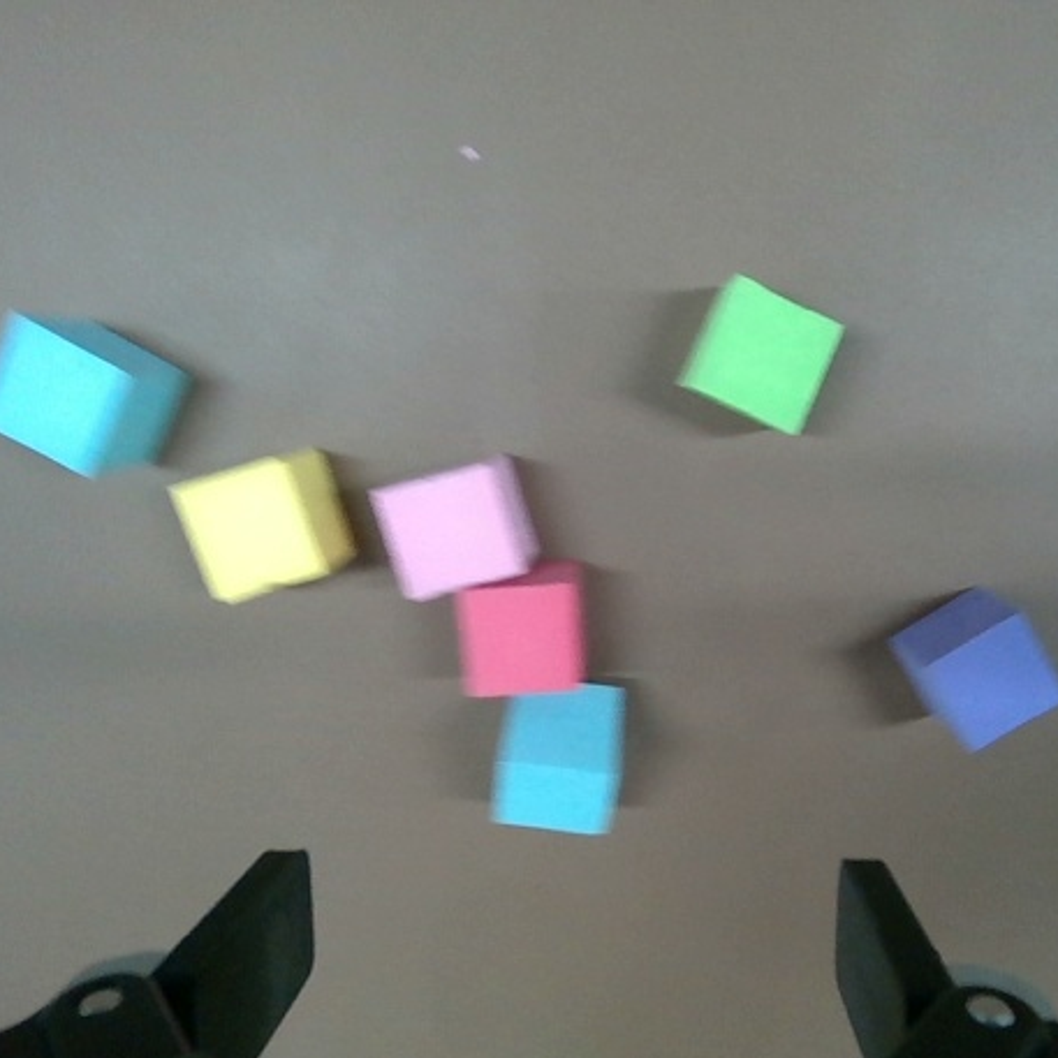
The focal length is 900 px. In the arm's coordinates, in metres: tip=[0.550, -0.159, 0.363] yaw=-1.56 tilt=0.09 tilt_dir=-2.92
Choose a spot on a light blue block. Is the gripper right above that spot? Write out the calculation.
Light blue block: at (561, 760)
Spot straight below the gripper: (603, 560)
Offset right in the image ~ -0.023 m
Offset up in the image ~ -0.094 m
Image right, in the arm's axes = (cos(yaw), sin(yaw)) = (cos(-1.56), sin(-1.56)) = (0.011, -1.000)
Image up, in the arm's axes = (-sin(yaw), cos(yaw)) = (1.000, 0.011)
Move = offset right * image right + offset up * image up = -0.023 * (0.011, -1.000) + (-0.094) * (1.000, 0.011) = (-0.094, 0.022) m
Target = tip + move = (0.550, -0.159) + (-0.094, 0.022) = (0.456, -0.137) m
Distance to move = sqrt((-0.094)**2 + 0.022**2) = 0.097 m
Lined up (within 0.02 m)? 0.097 >= 0.02, so no
